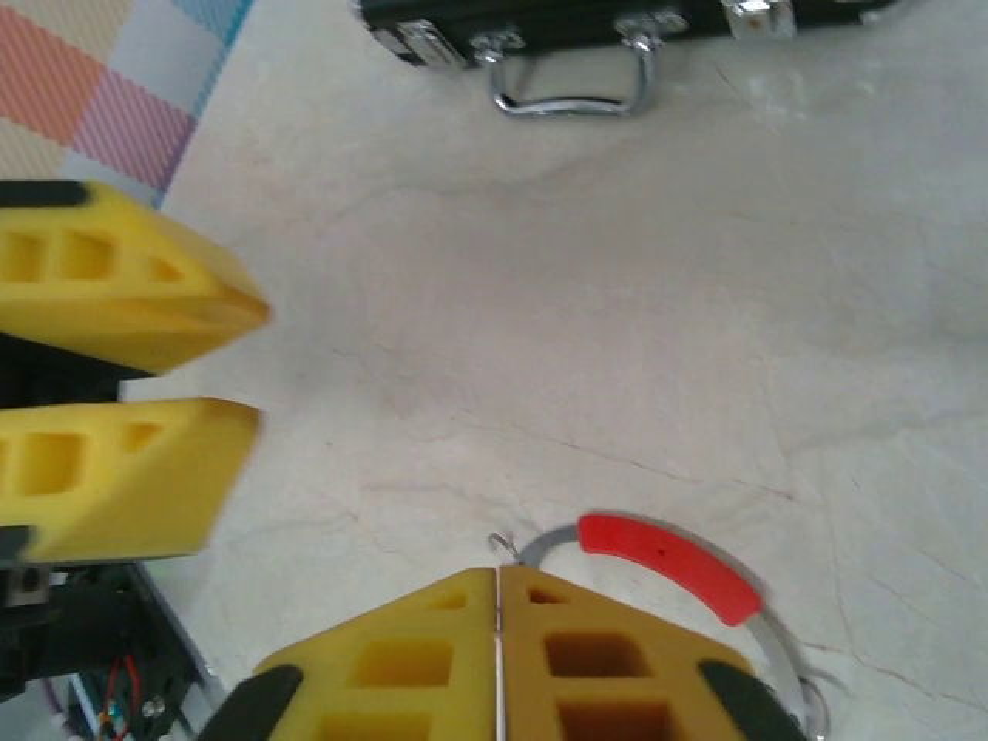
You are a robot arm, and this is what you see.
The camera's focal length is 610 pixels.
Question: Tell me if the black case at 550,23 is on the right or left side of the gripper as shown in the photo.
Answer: right

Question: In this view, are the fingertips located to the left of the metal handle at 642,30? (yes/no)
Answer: yes

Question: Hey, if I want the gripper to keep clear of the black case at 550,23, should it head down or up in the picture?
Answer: down

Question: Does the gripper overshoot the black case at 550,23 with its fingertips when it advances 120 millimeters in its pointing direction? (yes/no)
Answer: no

